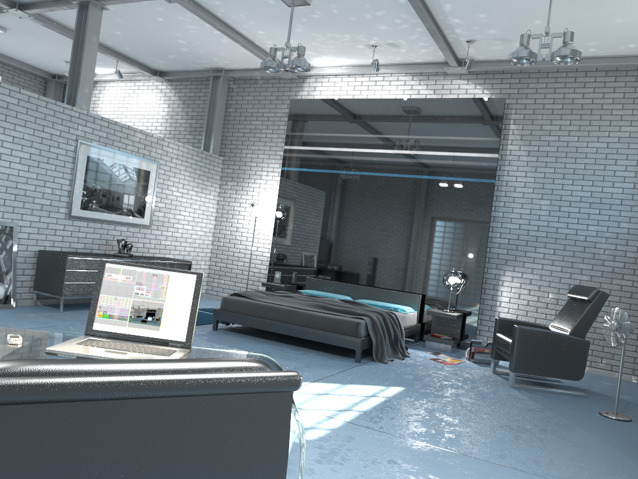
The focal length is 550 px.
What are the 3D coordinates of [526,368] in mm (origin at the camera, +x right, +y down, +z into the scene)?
(2074, 1284, 5516)

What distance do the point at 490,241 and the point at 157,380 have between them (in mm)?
7470

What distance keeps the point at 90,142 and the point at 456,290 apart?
5.30 metres

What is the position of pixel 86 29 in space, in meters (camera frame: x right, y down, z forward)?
(-2.97, -2.67, 7.04)

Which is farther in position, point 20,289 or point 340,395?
point 20,289

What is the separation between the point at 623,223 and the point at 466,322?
2329 millimetres

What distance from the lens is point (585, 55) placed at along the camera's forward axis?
705 centimetres

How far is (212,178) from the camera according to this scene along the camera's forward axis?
9573mm

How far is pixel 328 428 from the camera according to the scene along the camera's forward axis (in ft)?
11.7

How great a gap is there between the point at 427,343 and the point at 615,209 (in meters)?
2.93

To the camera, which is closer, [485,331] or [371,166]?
[485,331]

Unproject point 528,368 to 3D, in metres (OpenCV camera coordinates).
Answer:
(2.09, 1.29, 5.52)

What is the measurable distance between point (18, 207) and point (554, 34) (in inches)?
237

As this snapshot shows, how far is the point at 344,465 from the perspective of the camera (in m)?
2.98

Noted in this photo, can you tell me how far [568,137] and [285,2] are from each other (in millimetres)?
4057

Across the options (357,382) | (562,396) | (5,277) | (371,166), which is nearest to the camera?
(357,382)

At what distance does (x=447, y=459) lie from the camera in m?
3.26

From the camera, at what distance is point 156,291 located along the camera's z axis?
6.46 feet

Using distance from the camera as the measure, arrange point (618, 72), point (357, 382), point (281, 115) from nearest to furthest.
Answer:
point (357, 382) < point (618, 72) < point (281, 115)

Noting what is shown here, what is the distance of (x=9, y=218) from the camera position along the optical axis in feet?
20.8

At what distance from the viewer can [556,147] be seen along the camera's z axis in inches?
290

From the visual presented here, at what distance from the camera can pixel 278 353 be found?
5739mm
